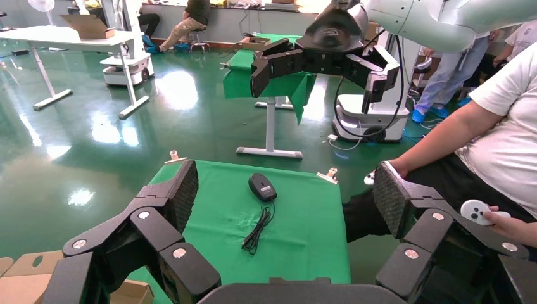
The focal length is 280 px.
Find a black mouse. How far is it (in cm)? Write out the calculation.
Pixel: (263, 186)
Edge pixels: (254, 194), (269, 181)
Size in pixels = √((269 − 254)² + (194 − 181)²) = 20 px
True size ≈ 6.3 cm
Depth = focal length × true size ÷ size in pixels = 280 × 6.3 ÷ 20 = 88.2 cm
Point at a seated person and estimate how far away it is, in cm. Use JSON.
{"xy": [500, 145], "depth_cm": 59.1}
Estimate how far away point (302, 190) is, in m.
0.863
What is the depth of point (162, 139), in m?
2.205
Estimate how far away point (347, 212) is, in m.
0.809
